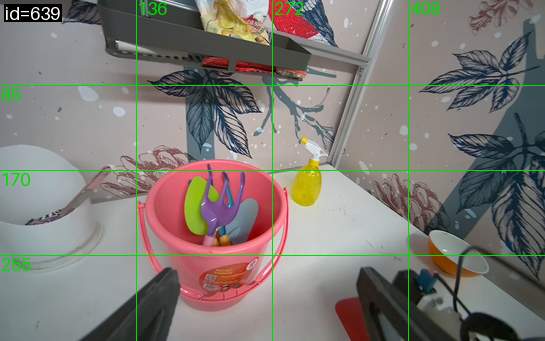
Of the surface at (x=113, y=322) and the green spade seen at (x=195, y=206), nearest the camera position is the surface at (x=113, y=322).
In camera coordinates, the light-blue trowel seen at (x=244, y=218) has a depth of 39.4 centimeters.
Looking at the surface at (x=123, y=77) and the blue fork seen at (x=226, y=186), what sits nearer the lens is the blue fork seen at (x=226, y=186).
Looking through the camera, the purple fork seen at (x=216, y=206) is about 34.2 centimeters away.
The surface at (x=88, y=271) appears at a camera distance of 34.2 centimeters.
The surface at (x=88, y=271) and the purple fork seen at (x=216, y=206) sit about 25.5 centimeters from each other.
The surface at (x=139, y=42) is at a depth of 29.6 centimeters.
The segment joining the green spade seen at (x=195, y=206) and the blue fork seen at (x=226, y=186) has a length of 6.7 centimeters.
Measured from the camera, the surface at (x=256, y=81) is 61.5 centimeters away.
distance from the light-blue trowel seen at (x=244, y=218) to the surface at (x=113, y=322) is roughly 33.6 centimeters
